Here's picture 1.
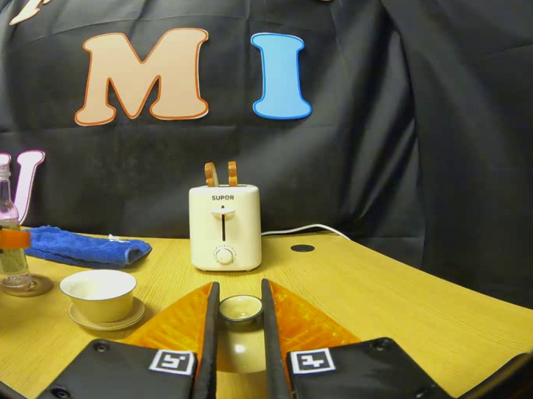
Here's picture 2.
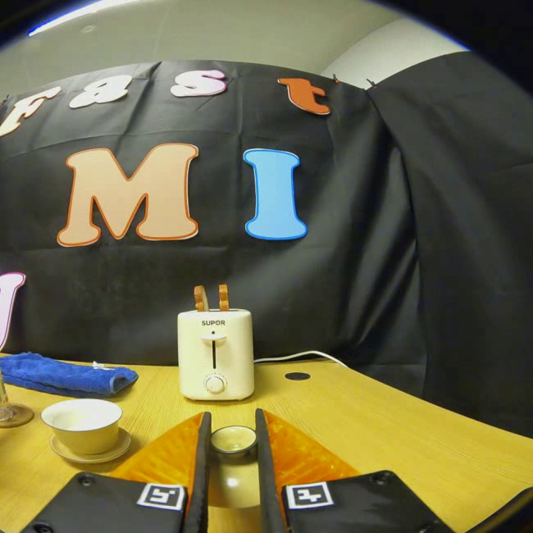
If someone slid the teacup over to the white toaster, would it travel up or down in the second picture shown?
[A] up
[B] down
[A] up

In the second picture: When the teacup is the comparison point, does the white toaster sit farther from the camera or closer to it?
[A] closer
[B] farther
[B] farther

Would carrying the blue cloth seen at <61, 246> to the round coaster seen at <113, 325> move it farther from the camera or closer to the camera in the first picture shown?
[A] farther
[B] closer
[B] closer

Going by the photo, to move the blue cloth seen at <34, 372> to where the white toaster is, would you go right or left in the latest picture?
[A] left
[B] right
[B] right

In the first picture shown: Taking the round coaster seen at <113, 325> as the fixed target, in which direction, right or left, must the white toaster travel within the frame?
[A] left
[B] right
[A] left

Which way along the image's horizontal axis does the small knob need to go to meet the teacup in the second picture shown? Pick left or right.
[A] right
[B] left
[B] left

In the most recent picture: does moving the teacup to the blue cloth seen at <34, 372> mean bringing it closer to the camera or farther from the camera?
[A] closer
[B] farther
[B] farther

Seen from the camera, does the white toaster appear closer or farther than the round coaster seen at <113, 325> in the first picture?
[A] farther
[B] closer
[A] farther

